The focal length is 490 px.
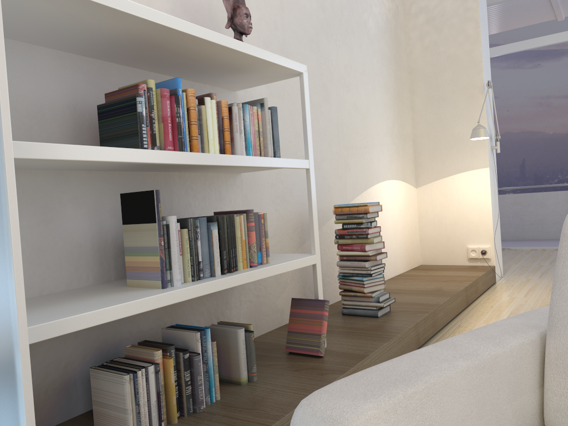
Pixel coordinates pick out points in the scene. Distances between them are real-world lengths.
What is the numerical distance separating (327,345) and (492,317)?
154cm

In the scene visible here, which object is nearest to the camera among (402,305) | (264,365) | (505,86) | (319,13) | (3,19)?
(3,19)

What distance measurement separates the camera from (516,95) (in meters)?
11.3

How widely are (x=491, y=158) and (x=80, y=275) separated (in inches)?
159

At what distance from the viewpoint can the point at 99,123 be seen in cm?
171

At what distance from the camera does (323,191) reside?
342 cm

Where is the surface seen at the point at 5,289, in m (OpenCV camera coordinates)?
(-0.55, 0.15, 0.97)

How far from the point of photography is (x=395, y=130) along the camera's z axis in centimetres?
461

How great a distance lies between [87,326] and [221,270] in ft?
2.12

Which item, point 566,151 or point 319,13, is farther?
point 566,151

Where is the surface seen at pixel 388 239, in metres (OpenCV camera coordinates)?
(0.92, 0.24, 4.34)

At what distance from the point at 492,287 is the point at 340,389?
4.06 m

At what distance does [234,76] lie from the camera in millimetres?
2367

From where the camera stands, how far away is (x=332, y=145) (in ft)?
11.7

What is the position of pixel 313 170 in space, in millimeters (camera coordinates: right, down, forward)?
(143, -208, 2415)

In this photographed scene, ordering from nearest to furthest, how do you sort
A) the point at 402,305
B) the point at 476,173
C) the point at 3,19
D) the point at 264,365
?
the point at 3,19 < the point at 264,365 < the point at 402,305 < the point at 476,173

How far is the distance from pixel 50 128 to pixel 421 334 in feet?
7.27

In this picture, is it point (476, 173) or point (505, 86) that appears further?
point (505, 86)

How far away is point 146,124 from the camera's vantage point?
164 centimetres

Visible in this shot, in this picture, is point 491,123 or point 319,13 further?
point 491,123

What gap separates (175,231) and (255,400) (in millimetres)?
704

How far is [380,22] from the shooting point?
4.42 meters

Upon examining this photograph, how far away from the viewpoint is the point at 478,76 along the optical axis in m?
4.62
